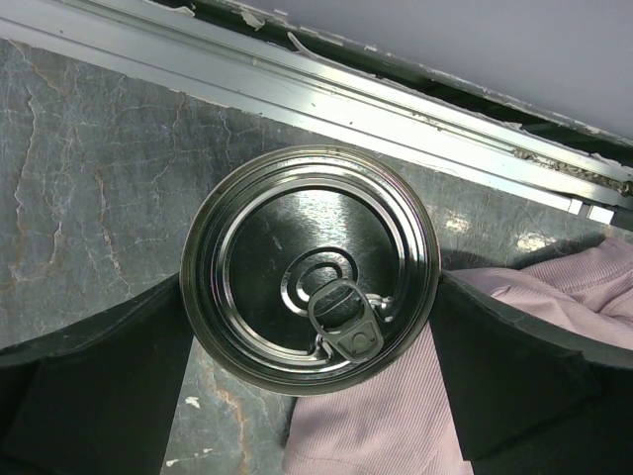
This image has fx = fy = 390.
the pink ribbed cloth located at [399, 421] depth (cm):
21
